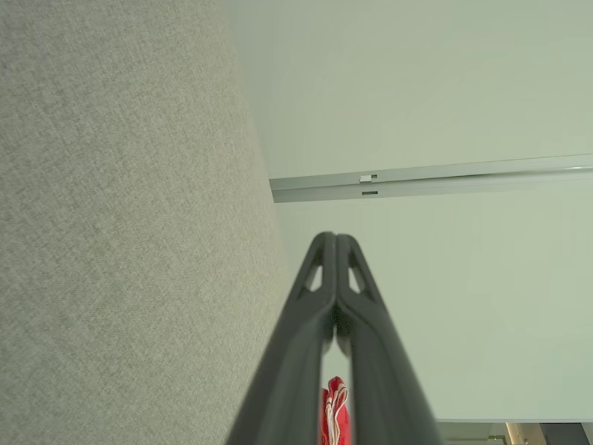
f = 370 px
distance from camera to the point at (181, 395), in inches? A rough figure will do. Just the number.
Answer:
8
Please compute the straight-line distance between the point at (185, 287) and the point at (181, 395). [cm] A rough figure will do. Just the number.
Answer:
6
